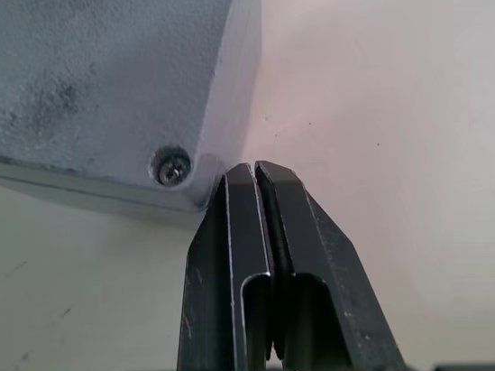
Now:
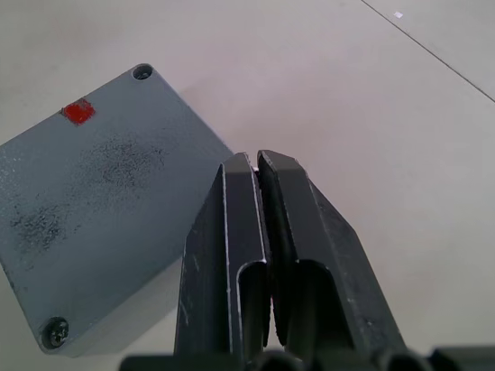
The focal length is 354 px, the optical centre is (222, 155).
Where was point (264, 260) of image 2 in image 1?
on the gripper
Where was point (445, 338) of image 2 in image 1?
out of view
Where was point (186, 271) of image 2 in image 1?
on the gripper
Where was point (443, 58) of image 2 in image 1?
out of view
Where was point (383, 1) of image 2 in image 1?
out of view
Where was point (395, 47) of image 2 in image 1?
out of view
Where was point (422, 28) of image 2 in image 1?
out of view
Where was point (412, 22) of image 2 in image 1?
out of view
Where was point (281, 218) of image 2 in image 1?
on the gripper
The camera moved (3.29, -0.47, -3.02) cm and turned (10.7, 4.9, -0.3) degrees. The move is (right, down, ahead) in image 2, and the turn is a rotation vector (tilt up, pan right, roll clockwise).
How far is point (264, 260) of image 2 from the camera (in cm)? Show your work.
Match in image 1: it moves with the camera, so can't triangulate
Depth by eye ≈ 6.1 cm
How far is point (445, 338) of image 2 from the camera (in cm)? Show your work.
Match in image 1: out of view, so can't triangulate
Depth by eye ≈ 13.2 cm
